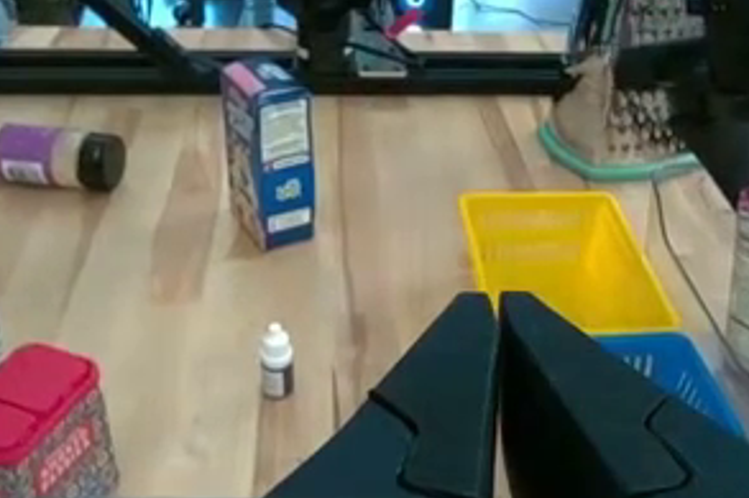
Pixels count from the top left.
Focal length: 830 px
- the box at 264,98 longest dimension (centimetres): 13
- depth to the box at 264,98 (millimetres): 557
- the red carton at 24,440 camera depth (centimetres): 36
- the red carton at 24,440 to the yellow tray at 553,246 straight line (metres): 0.37
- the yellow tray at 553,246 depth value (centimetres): 60
